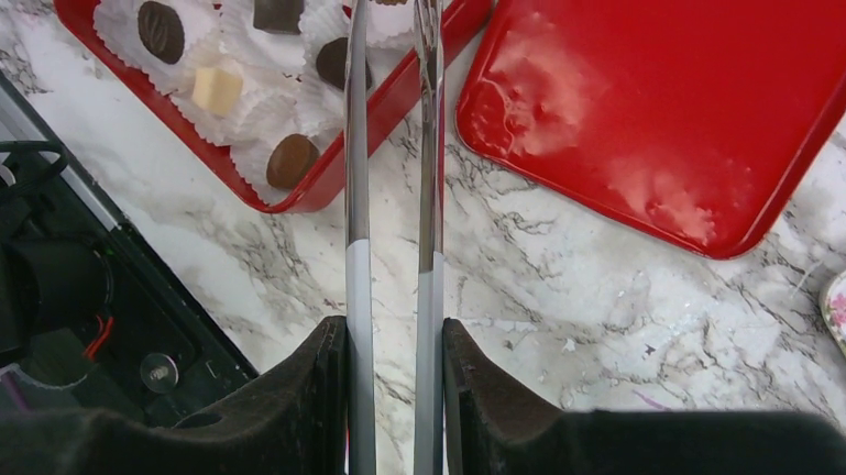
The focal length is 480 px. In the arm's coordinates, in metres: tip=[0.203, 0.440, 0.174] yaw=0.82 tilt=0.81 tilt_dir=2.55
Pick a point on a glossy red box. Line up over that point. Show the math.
Glossy red box: at (393, 99)
Spot straight below the gripper: (448, 278)
Error right in the picture: about -0.024 m
Error up in the picture: about 0.099 m
Picture right, in the arm's axes = (cos(yaw), sin(yaw)) = (cos(0.82), sin(0.82)) = (0.682, 0.731)
Picture up, in the arm's axes = (-sin(yaw), cos(yaw)) = (-0.731, 0.682)
Move = error right * picture right + error up * picture up = -0.024 * (0.682, 0.731) + 0.099 * (-0.731, 0.682) = (-0.089, 0.050) m
Target = tip + move = (0.203, 0.440) + (-0.089, 0.050) = (0.114, 0.490) m
Length of the move = sqrt((-0.089)^2 + 0.050^2) = 0.102 m
Lined up before moving (within 0.02 m)? 0.102 >= 0.02, so no
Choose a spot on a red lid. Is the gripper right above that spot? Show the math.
Red lid: at (662, 105)
Spot straight below the gripper: (448, 278)
Error right in the picture: about 0.122 m
Error up in the picture: about 0.098 m
Picture right, in the arm's axes = (cos(yaw), sin(yaw)) = (cos(0.82), sin(0.82)) = (0.682, 0.731)
Picture up, in the arm's axes = (-sin(yaw), cos(yaw)) = (-0.731, 0.682)
Move = error right * picture right + error up * picture up = 0.122 * (0.682, 0.731) + 0.098 * (-0.731, 0.682) = (0.012, 0.156) m
Target = tip + move = (0.203, 0.440) + (0.012, 0.156) = (0.215, 0.596) m
Length of the move = sqrt(0.012^2 + 0.156^2) = 0.156 m
Lined up (within 0.02 m)? 0.156 >= 0.02, so no
